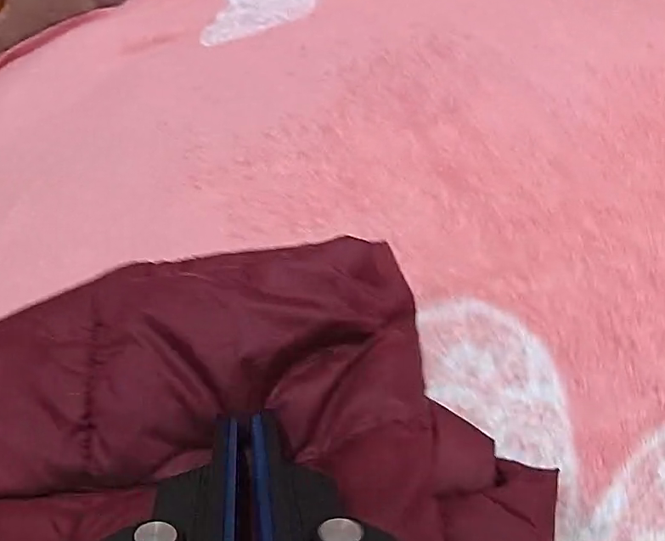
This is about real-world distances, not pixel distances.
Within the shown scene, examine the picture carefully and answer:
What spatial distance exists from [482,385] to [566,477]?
3.9cm

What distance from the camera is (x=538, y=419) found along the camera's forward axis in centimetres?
14.1

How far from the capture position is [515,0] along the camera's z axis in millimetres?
342

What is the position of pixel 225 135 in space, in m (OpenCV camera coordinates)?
(-0.060, -0.079, 0.296)

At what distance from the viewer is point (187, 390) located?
0.14 metres

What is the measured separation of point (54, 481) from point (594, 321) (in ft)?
0.58

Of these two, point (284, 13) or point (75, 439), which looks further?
point (284, 13)

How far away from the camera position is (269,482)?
91mm

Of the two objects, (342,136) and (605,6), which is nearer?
(342,136)

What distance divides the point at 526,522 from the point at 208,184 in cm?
21.6

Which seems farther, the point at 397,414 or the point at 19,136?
the point at 19,136

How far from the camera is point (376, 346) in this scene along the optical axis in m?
0.15

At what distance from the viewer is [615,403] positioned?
0.452 feet

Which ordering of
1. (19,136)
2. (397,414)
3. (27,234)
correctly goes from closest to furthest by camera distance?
(397,414) → (27,234) → (19,136)

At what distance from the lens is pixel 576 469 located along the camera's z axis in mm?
129

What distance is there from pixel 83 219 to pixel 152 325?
162 mm

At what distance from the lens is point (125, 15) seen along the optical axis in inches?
20.94

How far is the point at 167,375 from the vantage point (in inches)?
5.63

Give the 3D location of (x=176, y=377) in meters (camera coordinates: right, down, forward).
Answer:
(-0.044, 0.030, 0.143)

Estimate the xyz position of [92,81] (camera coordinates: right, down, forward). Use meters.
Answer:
(-0.222, -0.185, 0.442)

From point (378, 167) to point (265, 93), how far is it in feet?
0.40

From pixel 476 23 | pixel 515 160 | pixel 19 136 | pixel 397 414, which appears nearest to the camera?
pixel 397 414

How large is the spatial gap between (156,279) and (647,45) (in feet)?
1.03
